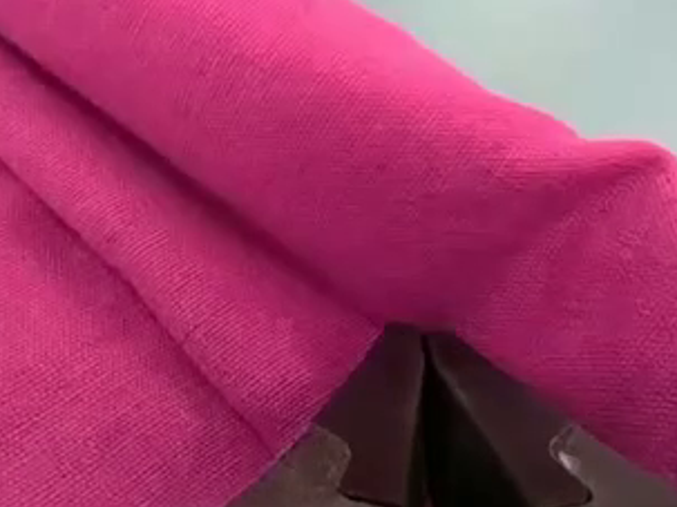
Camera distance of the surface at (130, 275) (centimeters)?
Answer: 12.6 centimeters.
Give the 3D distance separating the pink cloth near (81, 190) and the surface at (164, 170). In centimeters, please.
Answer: 1.5 centimeters.
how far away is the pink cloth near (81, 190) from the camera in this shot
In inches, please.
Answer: 5.1 inches.
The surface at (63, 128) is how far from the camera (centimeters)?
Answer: 13.5 centimeters.
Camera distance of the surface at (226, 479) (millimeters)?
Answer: 115 millimeters.
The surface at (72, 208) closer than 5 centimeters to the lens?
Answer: No.
